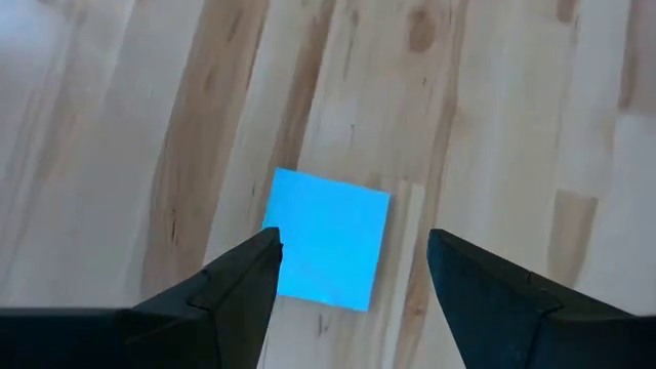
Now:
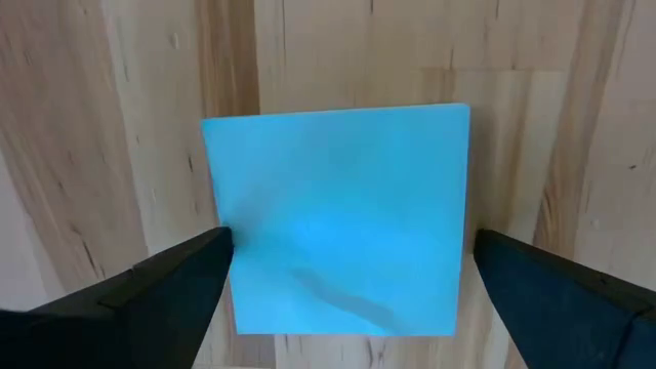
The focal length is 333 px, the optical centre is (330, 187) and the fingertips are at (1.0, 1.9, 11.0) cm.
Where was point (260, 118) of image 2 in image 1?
[299, 175]
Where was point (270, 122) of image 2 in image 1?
[305, 180]
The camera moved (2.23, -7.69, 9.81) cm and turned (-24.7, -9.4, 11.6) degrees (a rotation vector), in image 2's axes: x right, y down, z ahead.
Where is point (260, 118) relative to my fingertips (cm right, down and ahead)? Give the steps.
Same point in image 1: (299, 175)
Lens distortion: small
Corrected for the turn = (299, 175) rotated by (24.7, 9.4, -11.6) degrees = (336, 22)
Disparity in y = 22 - 118 = -96 px
Pixels from centre = 22 - 187 = -165 px
Depth = (focal length × move down - pixels from centre × move ahead) / disparity = (333 × (-7.69) - (-165) × 9.81) / (-96) = (-2560.77 - (-1618.65)) / (-96) = -942.12 / (-96) = 9.8 cm
Right of the camera = (x - centre x) × depth / focal length = (260 - 330) × 9.8 / 333 = -2.1 cm
Down from the camera = (y - centre y) × depth / focal length = (118 - 187) × 9.8 / 333 = -2.0 cm
From the fingertips = (right, down, depth) - fingertips = (-2.1, -2.0, 9.8) - (1.0, 1.9, 11.0) = (-3.1, -3.9, -1.2) cm
Would the fingertips close on that exact spot? no
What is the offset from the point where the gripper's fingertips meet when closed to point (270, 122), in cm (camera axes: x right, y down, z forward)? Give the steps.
Same point in image 1: (305, 180)
Lens distortion: small
Corrected for the turn = (305, 180) rotated by (24.7, 9.4, -11.6) degrees = (344, 26)
Disparity in y = 26 - 122 = -96 px
Pixels from centre = 26 - 187 = -161 px
Depth = (focal length × move down - pixels from centre × move ahead) / disparity = (333 × (-7.69) - (-161) × 9.81) / (-96) = (-2560.77 - (-1579.41)) / (-96) = -981.36 / (-96) = 10.2 cm
Right of the camera = (x - centre x) × depth / focal length = (270 - 330) × 10.2 / 333 = -1.8 cm
Down from the camera = (y - centre y) × depth / focal length = (122 - 187) × 10.2 / 333 = -2.0 cm
From the fingertips = (right, down, depth) - fingertips = (-1.8, -2.0, 10.2) - (1.0, 1.9, 11.0) = (-2.8, -3.9, -0.8) cm
Would the fingertips close on that exact spot? no
